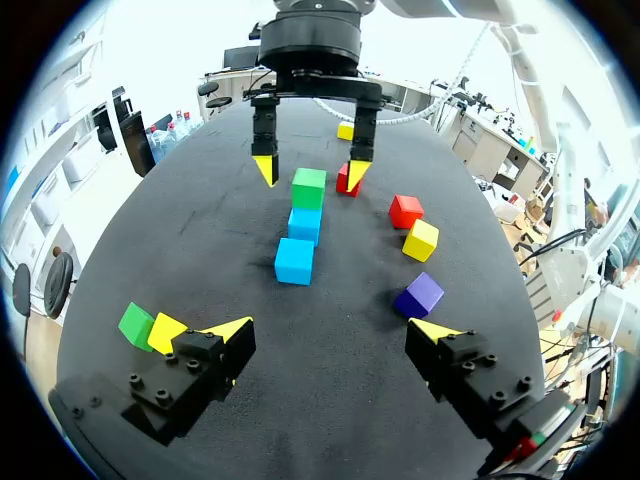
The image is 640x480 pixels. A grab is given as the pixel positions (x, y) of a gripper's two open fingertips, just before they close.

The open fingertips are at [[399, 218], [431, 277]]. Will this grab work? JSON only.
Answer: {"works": false, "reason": "blocked"}

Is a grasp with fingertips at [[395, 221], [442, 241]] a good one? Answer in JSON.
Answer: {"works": false, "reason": "slips"}

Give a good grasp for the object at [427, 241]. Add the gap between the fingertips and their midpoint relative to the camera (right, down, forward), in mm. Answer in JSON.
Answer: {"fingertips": [[397, 235], [436, 254]], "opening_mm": 53, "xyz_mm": [101, 1, 229]}

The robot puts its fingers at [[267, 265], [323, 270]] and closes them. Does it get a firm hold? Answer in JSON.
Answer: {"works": true}

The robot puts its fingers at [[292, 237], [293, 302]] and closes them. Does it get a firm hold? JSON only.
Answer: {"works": false, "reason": "blocked"}

